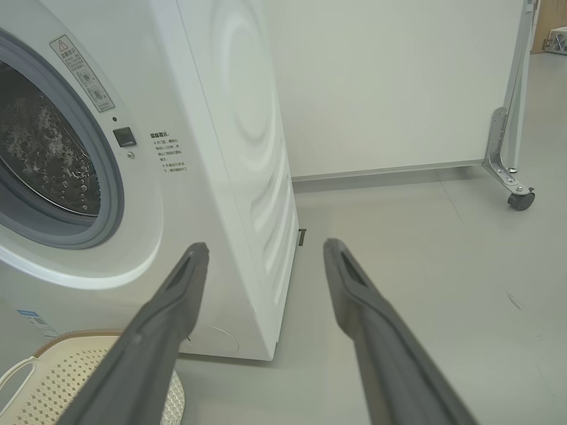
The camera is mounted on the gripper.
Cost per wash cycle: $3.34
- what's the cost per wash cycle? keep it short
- $3.34
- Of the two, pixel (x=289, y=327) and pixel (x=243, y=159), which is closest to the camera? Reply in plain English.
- Should be pixel (x=243, y=159).
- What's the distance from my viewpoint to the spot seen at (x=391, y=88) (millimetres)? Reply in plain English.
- It's roughly 757 millimeters from the lens.
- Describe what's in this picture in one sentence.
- Two dark gripper fingers point toward a pale floor, with a white front-loading washing machine and a cream basket on the left and a white panel on a wheeled stand behind.
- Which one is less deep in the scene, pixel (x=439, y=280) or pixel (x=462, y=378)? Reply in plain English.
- Going with pixel (x=462, y=378).
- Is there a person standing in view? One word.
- No
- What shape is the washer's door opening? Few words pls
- Round
